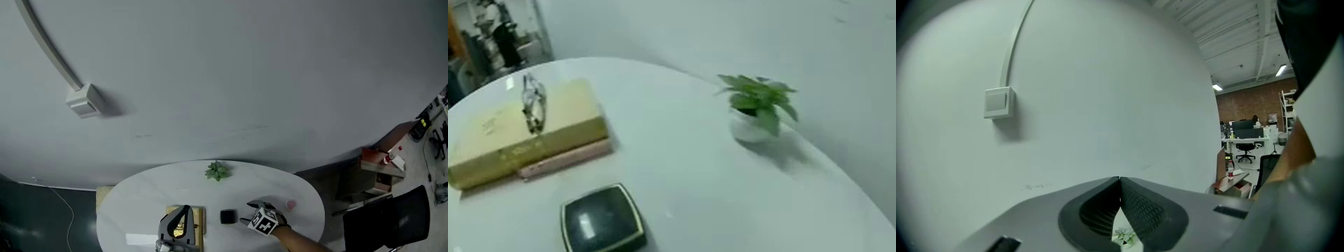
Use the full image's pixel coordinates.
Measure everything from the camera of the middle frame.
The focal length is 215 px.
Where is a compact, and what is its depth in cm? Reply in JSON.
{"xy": [603, 221], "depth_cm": 17.9}
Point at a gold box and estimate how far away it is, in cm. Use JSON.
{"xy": [524, 135], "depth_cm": 25.0}
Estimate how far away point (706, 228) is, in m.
0.184
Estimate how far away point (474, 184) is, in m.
0.240
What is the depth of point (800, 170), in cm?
21.7
